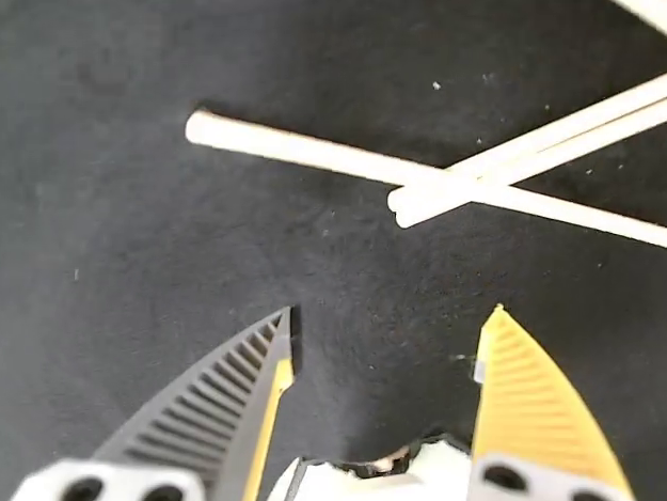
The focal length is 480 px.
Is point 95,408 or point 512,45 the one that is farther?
point 95,408

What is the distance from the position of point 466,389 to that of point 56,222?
0.172 metres

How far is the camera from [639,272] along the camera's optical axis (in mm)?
169

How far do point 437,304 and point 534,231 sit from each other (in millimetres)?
43

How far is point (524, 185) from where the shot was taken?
144mm

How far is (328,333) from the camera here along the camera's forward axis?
0.187 m

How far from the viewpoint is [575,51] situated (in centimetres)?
11.9

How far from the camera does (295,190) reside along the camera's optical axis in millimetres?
144

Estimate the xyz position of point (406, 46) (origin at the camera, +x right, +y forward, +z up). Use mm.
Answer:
(18, 118, 49)

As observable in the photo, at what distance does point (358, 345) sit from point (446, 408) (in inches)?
2.32

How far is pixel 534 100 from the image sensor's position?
5.01 inches

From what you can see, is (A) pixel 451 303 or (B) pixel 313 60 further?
(A) pixel 451 303

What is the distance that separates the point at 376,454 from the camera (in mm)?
224

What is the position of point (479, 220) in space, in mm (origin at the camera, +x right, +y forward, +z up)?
(46, 152, 9)

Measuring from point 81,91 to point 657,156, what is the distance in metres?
0.157

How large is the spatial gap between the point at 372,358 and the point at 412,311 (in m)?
0.030

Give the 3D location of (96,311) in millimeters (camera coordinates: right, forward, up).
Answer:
(-86, 175, -22)

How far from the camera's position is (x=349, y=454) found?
0.224 metres

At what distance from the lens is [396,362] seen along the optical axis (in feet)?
0.653

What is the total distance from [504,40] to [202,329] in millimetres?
137

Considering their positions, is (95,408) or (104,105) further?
(95,408)
